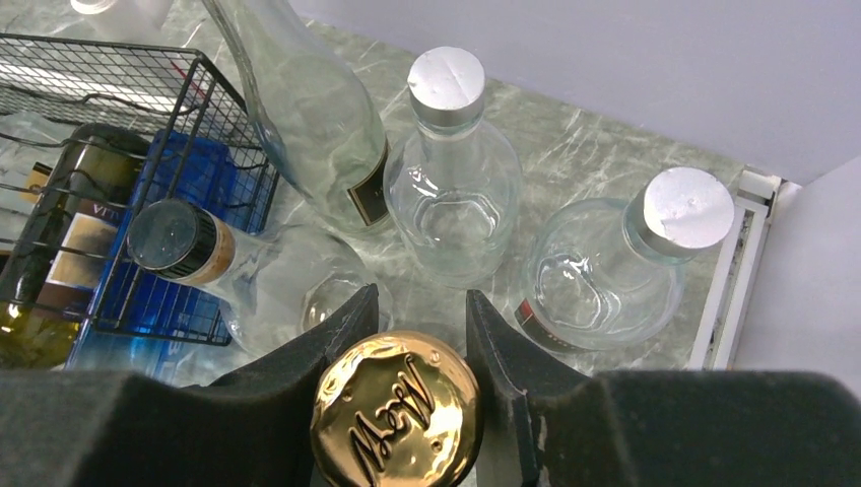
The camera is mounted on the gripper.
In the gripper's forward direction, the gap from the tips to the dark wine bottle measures 4.5 inches.
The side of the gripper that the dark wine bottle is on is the left.
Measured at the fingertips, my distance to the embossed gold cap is 2.8 inches.
